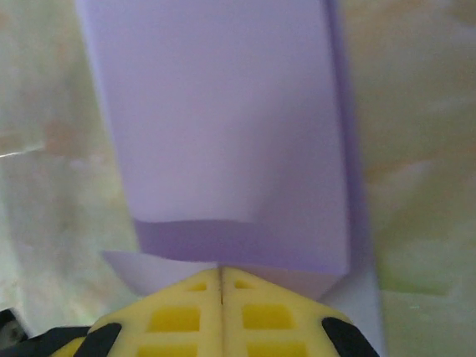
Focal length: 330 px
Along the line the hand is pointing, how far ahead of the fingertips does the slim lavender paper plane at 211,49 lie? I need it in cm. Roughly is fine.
About 3 cm, forward only.

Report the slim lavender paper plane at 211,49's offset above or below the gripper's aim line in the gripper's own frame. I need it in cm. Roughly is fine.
You'd move 6 cm up.

